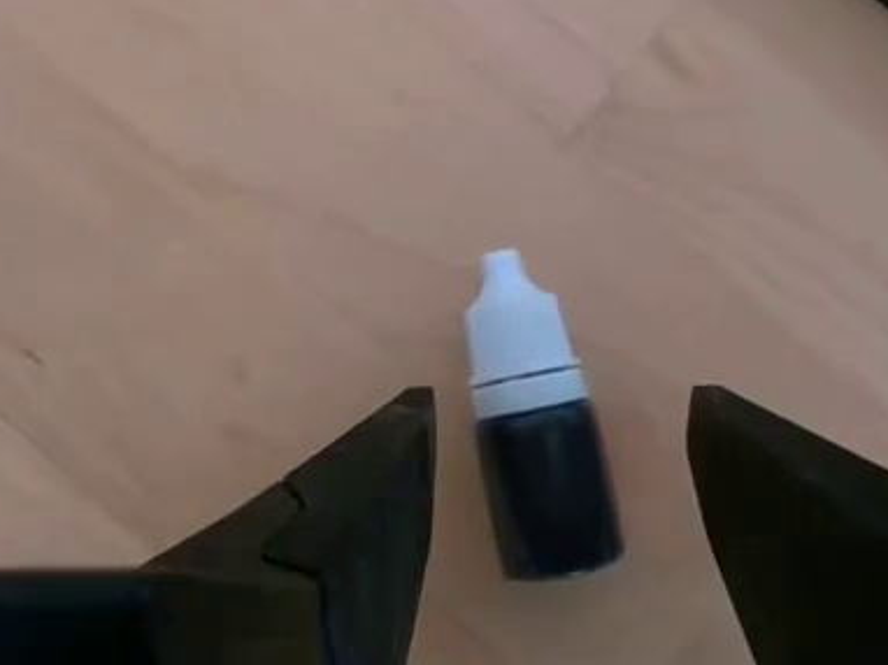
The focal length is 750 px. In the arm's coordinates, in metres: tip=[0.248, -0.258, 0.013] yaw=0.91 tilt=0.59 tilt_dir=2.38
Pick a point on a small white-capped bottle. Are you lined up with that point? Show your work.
Small white-capped bottle: pixel (535, 431)
Going straight down, the gripper lands at: (555, 416)
Offset right in the image ~ -0.003 m
Offset up in the image ~ -0.002 m
Image right, in the arm's axes = (cos(yaw), sin(yaw)) = (cos(0.91), sin(0.91)) = (0.614, 0.790)
Image up, in the arm's axes = (-sin(yaw), cos(yaw)) = (-0.790, 0.614)
Move = offset right * image right + offset up * image up = -0.003 * (0.614, 0.790) + (-0.002) * (-0.790, 0.614) = (0.000, -0.004) m
Target = tip + move = (0.248, -0.258) + (0.000, -0.004) = (0.248, -0.262) m
Length of the move = sqrt(0.000**2 + (-0.004)**2) = 0.004 m
Lined up (within 0.02 m)? 0.004 < 0.02, so yes
